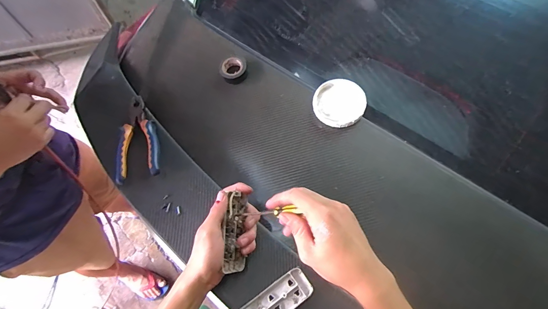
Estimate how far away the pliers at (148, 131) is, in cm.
52.3
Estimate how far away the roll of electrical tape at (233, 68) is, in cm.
61.2
